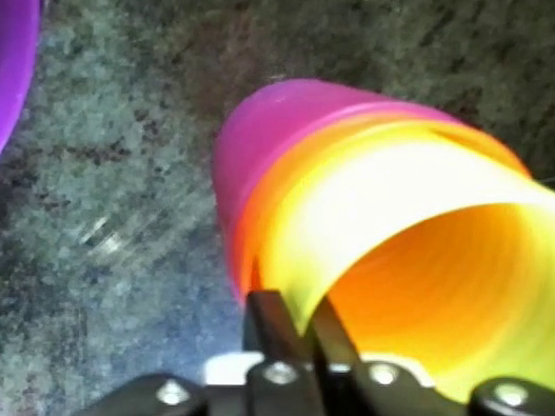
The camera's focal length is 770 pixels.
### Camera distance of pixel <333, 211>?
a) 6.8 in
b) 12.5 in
a

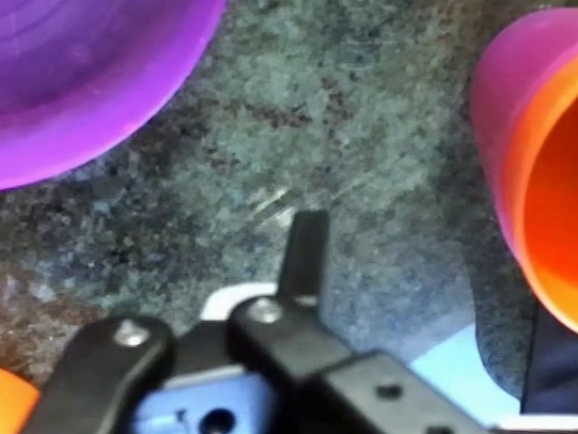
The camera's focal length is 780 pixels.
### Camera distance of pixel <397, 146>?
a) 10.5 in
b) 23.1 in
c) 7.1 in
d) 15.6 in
a

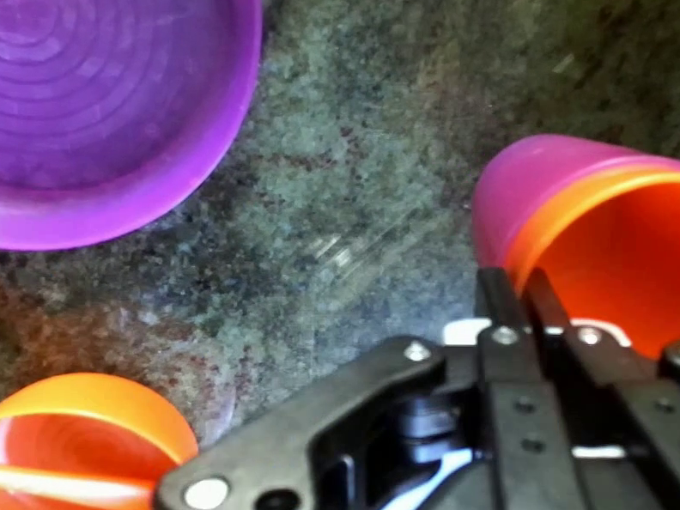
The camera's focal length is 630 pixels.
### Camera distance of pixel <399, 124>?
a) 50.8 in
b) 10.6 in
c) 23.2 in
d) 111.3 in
b

